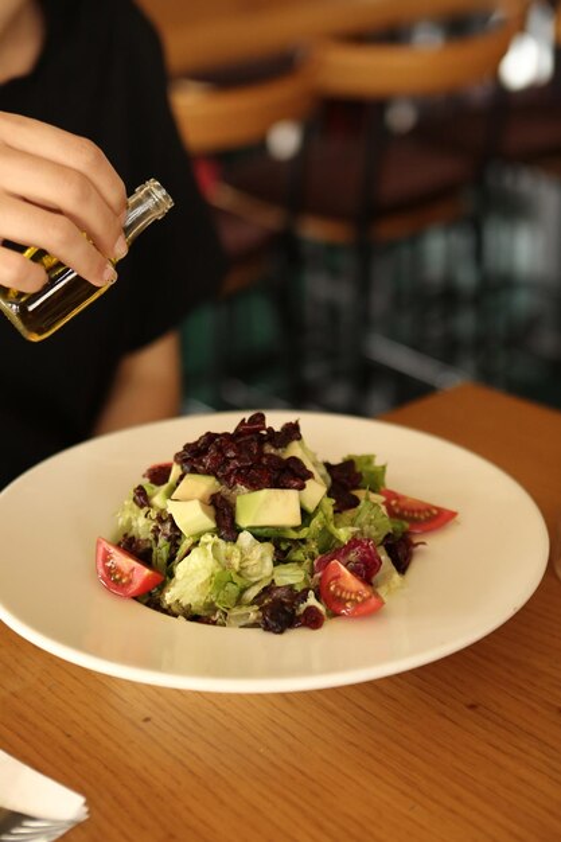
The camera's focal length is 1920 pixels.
The image puts the salad at (263, 533) at a depth of 978 millimeters.
Looking through the camera, the tomato slice at (416, 511) is about 1038 millimeters away.
At its longest, the avocado cube at (268, 507) measures roughly 32 millimeters.
The image puts the avocado cube at (268, 507) at a depth of 973 millimeters.
